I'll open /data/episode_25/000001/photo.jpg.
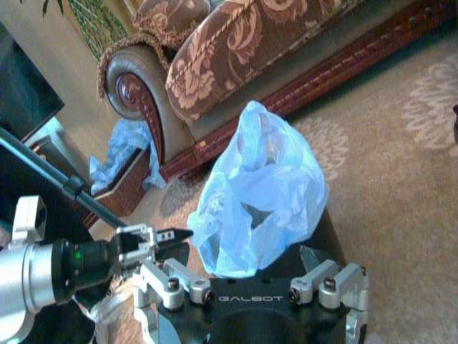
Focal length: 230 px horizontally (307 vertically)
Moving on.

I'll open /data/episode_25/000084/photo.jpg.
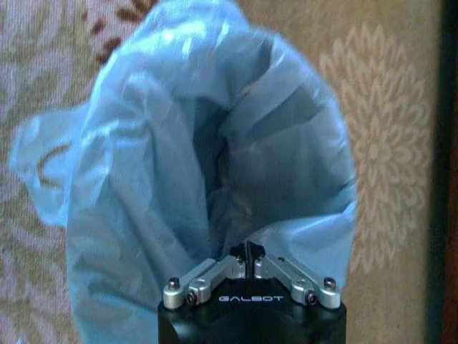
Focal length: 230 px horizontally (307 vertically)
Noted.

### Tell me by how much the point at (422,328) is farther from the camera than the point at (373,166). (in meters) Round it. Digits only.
0.09

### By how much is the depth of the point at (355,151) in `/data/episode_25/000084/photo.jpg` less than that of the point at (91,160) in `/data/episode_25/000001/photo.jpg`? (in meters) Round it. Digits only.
1.06

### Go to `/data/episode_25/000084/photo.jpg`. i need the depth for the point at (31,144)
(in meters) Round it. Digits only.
0.32

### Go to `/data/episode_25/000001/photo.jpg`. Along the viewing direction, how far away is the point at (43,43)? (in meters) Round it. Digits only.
2.20

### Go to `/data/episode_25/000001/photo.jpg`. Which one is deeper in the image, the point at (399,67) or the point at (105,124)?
point at (105,124)

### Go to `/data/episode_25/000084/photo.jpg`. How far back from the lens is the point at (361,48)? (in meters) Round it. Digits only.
0.54

